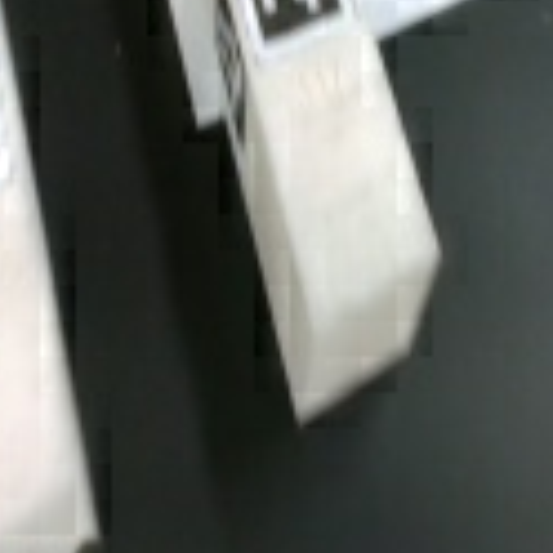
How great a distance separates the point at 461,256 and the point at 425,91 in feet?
0.100

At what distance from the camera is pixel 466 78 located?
198mm

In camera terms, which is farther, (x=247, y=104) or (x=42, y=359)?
(x=247, y=104)

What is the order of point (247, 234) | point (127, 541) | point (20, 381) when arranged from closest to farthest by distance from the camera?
point (20, 381)
point (127, 541)
point (247, 234)

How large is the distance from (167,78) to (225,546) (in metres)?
0.072

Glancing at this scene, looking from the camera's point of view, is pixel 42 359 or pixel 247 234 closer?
pixel 42 359

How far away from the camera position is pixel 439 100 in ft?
0.640

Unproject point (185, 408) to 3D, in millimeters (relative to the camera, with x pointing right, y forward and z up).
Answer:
(-21, 167, -17)

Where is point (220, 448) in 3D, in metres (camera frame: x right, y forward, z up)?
(-0.013, 0.165, -0.022)

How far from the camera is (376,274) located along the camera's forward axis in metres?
0.146

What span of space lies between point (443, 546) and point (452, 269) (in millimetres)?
42

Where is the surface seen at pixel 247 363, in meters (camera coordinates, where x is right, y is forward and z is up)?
(-0.007, 0.171, -0.012)

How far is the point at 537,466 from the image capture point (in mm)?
169

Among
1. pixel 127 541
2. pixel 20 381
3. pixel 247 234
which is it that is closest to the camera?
pixel 20 381

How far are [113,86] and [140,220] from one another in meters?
0.023

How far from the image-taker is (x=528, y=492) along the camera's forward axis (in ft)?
0.549

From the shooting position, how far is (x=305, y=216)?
0.148 metres

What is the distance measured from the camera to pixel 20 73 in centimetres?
18.7

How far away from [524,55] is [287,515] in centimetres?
10.5

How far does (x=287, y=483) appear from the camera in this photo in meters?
0.164

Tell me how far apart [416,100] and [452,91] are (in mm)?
11

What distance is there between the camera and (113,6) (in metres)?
0.194

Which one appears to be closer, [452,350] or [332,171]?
[332,171]
